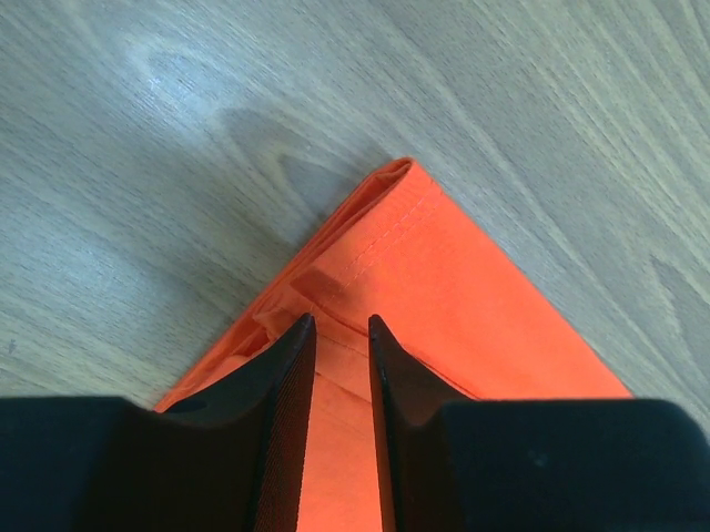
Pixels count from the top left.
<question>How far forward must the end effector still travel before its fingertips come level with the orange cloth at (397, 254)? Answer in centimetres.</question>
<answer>In the gripper's forward direction, the gap from the tips to the orange cloth at (397, 254) measures 2.3 centimetres.</answer>
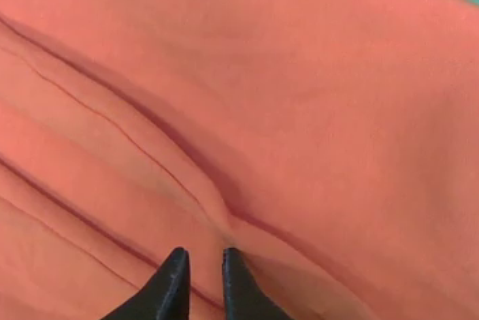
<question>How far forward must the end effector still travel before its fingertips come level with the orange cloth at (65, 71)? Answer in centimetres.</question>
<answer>In the gripper's forward direction, the gap from the tips to the orange cloth at (65, 71) measures 5.7 centimetres.</answer>
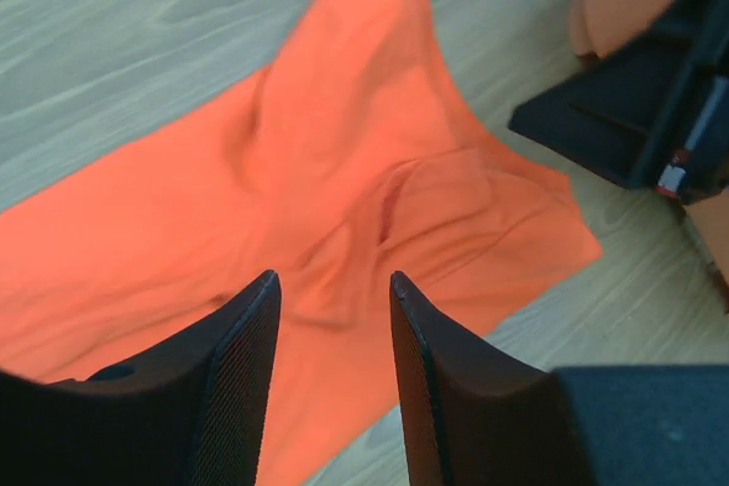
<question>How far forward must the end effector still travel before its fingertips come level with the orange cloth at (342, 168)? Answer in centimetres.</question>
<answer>In the gripper's forward direction, the gap from the tips to the orange cloth at (342, 168) measures 13.3 centimetres.</answer>
